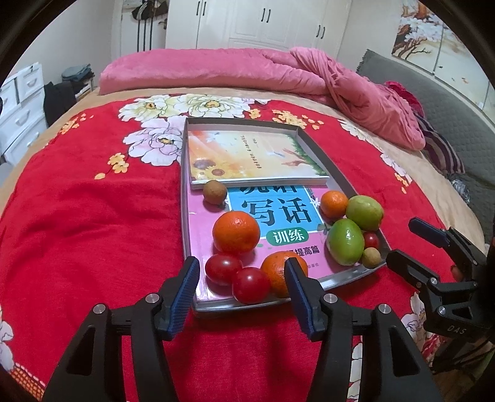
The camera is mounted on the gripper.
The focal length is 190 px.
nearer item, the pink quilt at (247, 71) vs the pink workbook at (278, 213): pink workbook
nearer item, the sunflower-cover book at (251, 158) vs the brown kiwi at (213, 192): brown kiwi
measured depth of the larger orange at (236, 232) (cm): 15.3
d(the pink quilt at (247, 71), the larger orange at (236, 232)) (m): 0.652
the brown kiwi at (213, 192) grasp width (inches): 1.0
